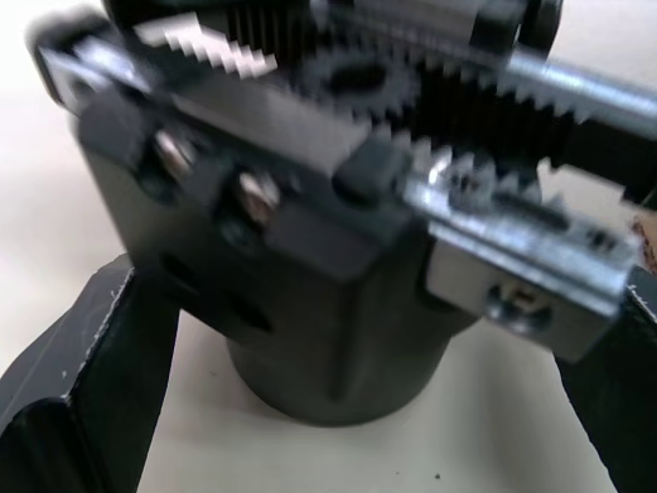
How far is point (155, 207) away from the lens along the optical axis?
0.062m

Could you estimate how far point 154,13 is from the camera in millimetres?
73

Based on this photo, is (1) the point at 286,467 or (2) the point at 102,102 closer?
(2) the point at 102,102

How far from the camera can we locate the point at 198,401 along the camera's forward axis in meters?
0.091

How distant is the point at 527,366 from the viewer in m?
0.099

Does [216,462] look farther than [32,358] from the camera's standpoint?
Yes

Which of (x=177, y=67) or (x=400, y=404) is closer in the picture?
(x=177, y=67)

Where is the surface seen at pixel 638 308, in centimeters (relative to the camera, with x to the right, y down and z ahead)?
(4.4, 0.9, 7.2)

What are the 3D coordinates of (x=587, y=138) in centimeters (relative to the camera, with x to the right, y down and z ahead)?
(3.5, -1.5, 6.7)

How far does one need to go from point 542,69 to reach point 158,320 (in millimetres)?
70

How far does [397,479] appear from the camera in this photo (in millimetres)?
85

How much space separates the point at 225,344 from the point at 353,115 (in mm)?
56

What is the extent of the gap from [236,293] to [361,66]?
0.036 m

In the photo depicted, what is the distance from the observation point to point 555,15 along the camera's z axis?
7.3 cm

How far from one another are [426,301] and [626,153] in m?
0.034

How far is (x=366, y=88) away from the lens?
0.068 meters

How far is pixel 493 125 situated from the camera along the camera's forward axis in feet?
0.234

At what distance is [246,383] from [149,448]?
2.1 cm

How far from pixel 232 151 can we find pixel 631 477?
0.071 metres

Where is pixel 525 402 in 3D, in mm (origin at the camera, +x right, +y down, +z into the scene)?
(36, 29, 94)

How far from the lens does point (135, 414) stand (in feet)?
0.238
